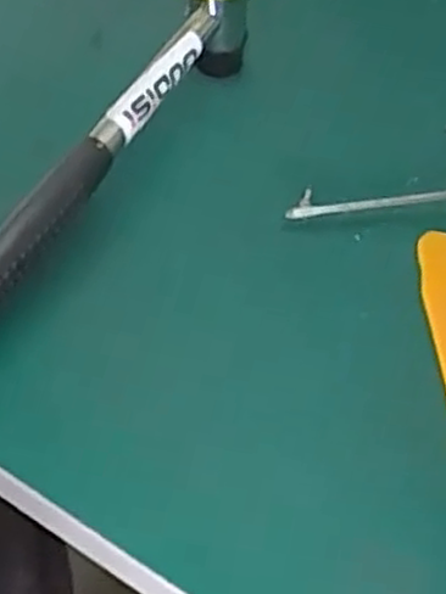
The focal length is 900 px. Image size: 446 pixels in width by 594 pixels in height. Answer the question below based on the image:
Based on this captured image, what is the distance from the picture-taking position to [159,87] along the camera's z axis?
34.6cm

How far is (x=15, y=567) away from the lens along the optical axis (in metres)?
0.466

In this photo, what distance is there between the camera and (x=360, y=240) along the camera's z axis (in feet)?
1.110

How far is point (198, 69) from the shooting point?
394mm

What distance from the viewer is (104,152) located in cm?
32.6
